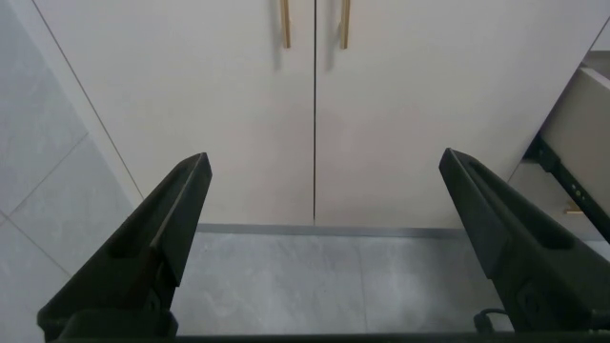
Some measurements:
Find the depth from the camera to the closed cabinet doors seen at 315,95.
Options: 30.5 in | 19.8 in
19.8 in
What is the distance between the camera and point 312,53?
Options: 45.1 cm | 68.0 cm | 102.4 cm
45.1 cm
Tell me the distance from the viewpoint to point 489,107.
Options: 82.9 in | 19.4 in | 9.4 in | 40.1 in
19.4 in
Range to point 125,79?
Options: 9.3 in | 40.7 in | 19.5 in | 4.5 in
19.5 in
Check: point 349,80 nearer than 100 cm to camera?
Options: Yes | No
Yes
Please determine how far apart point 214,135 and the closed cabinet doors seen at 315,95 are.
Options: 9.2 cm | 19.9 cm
19.9 cm
